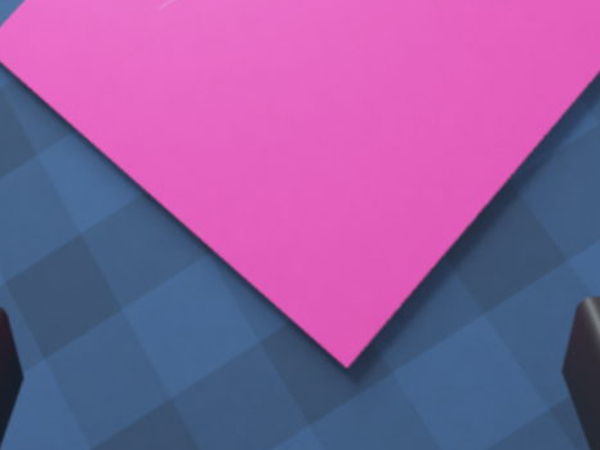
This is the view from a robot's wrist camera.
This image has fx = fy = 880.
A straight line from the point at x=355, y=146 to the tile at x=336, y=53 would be 21 mm long.
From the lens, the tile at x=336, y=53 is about 183 mm away.
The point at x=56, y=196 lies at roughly 189 mm from the camera.
